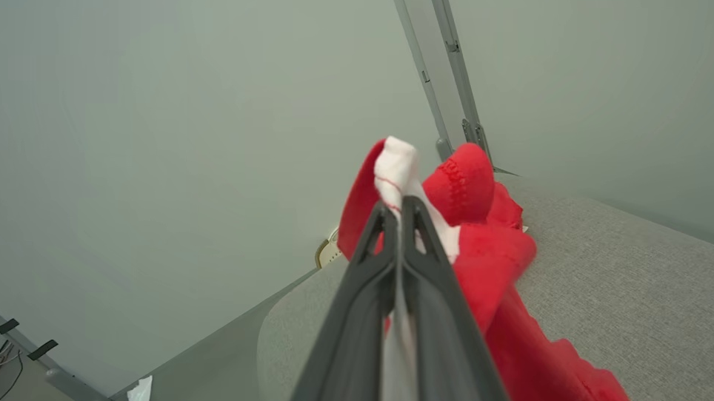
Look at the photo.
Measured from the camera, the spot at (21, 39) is 59.1 cm away.
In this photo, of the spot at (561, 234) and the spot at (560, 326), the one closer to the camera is the spot at (560, 326).
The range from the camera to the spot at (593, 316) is 32.8 cm.
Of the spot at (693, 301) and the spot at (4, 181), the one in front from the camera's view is the spot at (693, 301).
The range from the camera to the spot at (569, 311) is 34.4 cm.
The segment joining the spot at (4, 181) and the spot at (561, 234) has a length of 88.6 cm.
